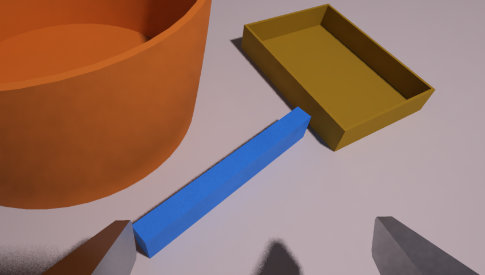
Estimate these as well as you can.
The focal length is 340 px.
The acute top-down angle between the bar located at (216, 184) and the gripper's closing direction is 44°.
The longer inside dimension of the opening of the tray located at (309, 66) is 9.8 cm.
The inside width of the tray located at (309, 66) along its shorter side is 7.1 cm.
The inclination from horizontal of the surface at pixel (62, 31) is 0°.
